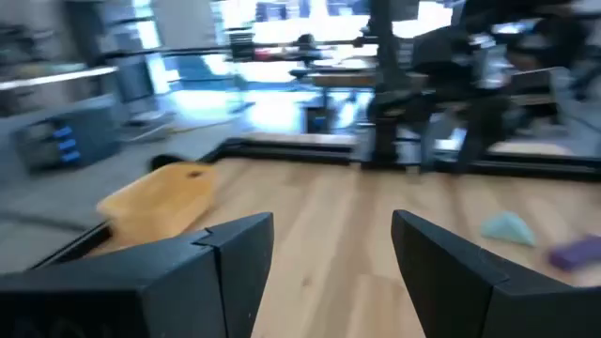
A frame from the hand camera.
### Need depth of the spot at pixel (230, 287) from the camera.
The spot at pixel (230, 287) is at a depth of 6.6 cm.

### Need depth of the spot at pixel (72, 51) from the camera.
The spot at pixel (72, 51) is at a depth of 318.2 cm.

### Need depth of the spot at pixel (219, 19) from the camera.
The spot at pixel (219, 19) is at a depth of 419.5 cm.

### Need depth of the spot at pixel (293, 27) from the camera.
The spot at pixel (293, 27) is at a depth of 405.9 cm.

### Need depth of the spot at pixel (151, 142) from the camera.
The spot at pixel (151, 142) is at a depth of 351.9 cm.

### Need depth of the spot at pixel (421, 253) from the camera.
The spot at pixel (421, 253) is at a depth of 8.4 cm.

